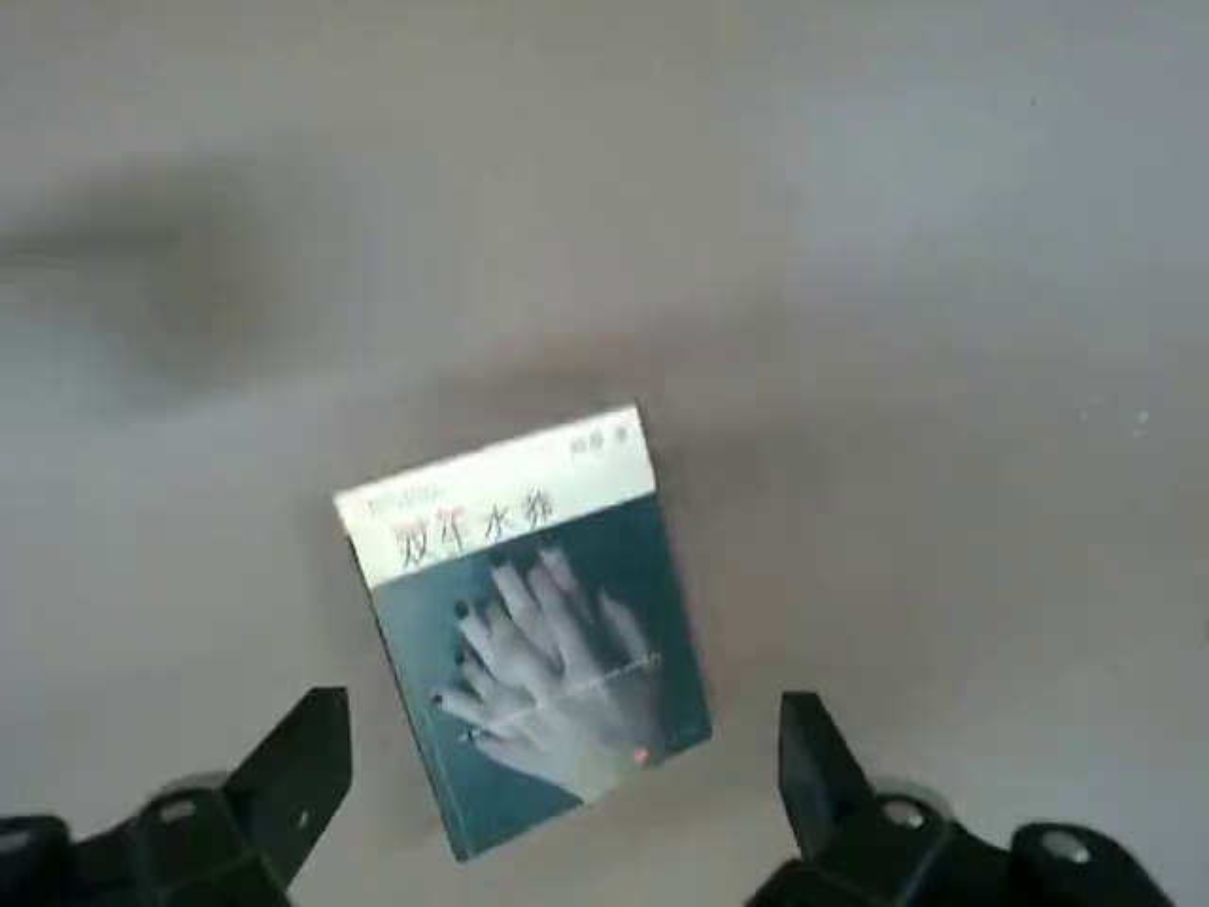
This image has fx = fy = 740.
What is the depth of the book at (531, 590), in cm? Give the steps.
True size ≈ 21.2 cm
Edges: (483, 448), (600, 793)
Size in pixels = sqrt((600 - 483)^2 + (793 - 448)^2) = 364 px
Distance from the camera = focal length * true size / size in pixels = 740 * 21.2 / 364 = 43.1 cm
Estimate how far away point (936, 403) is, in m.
0.461
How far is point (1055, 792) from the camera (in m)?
0.530
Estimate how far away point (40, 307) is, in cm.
35.4
